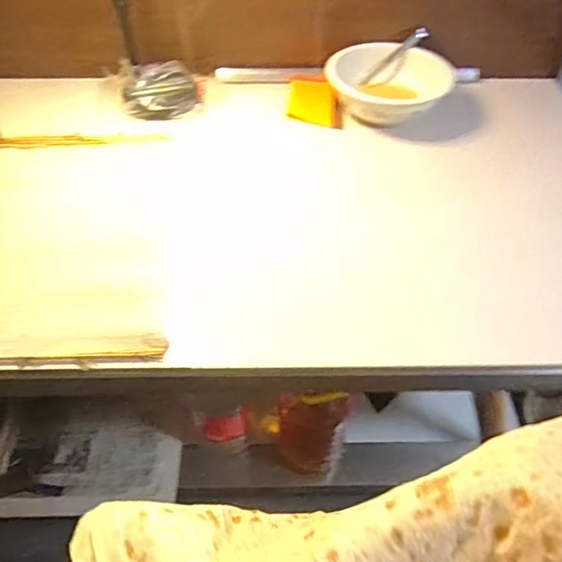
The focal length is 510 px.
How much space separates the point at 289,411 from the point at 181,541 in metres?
0.83

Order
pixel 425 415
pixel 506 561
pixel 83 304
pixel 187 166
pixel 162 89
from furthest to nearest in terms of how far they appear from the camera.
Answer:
pixel 425 415 → pixel 162 89 → pixel 187 166 → pixel 83 304 → pixel 506 561

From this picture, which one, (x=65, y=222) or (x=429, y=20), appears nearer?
(x=65, y=222)

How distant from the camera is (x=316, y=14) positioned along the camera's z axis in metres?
1.15

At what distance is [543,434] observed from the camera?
0.33 metres

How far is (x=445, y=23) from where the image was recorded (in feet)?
3.80

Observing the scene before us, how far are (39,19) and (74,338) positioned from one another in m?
0.86

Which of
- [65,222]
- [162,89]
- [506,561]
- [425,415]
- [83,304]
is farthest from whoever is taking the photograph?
[425,415]

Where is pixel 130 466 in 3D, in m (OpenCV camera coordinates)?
(-0.361, 0.445, 1.220)

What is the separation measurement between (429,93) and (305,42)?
31.1 cm

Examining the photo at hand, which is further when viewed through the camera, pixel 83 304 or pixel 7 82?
pixel 7 82

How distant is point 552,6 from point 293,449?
1.12 metres

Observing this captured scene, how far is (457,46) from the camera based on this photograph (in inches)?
47.52

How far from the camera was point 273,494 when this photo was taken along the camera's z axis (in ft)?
4.11

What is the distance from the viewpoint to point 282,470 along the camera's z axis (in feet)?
4.02

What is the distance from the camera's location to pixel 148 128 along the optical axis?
1.06 meters

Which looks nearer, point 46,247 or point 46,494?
point 46,247

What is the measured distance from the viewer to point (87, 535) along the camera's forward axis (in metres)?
0.36

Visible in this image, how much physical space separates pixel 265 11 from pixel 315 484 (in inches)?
43.70

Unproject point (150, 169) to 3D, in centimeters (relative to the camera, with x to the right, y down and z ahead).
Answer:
(-25.8, -22.0, 101.0)

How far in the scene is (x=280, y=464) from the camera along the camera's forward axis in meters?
1.23

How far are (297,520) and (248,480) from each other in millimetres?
811

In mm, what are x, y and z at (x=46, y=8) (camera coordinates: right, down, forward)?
(-539, -626, 1170)
